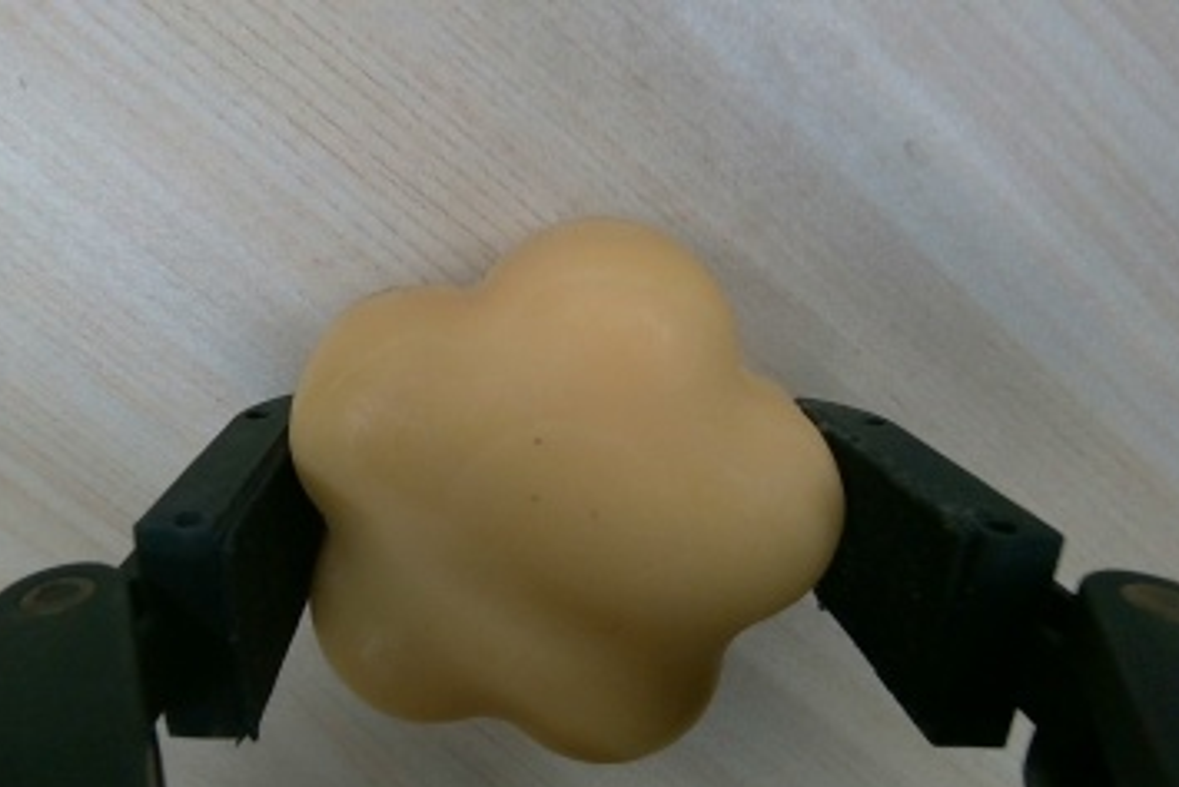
depth of the orange flower-shaped soap bar: 0.071 metres
depth of the wood grain: 0.107 metres
distance between the orange flower-shaped soap bar at [572, 483] and the wood grain at [111, 184]: 0.084 metres
the orange flower-shaped soap bar width, estimated: 0.059 metres
